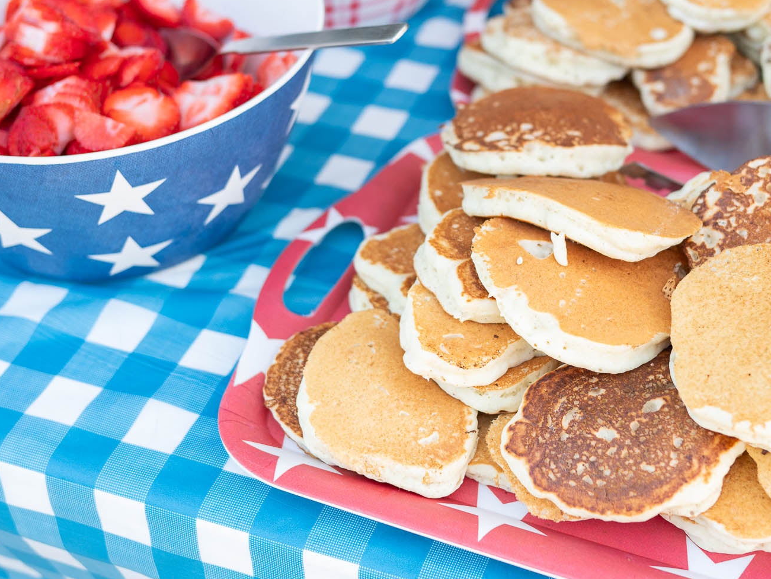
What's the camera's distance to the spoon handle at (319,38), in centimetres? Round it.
approx. 55cm
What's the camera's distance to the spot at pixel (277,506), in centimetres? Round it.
approx. 48cm
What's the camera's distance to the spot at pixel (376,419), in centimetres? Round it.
approx. 48cm
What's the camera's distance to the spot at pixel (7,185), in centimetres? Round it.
approx. 50cm
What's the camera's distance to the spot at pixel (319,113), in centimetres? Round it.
approx. 68cm
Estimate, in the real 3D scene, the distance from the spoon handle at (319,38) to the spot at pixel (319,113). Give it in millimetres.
approx. 135mm
